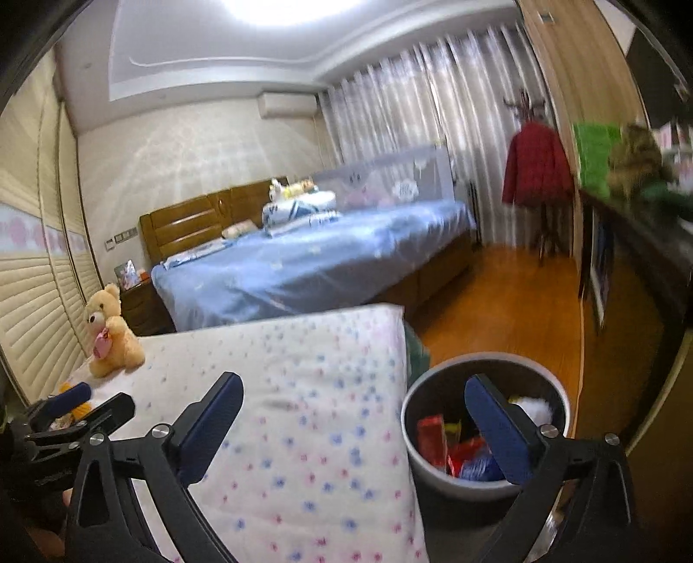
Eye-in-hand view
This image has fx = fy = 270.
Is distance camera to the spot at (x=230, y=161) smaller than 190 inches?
yep
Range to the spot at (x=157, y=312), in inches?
roughly 73.4 inches
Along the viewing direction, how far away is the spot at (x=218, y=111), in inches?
roughly 84.8 inches
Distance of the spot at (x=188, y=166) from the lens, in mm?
roughly 2098 millimeters
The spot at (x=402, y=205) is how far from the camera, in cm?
roughly 205.3 centimeters
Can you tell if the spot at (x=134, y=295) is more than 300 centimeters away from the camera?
nope
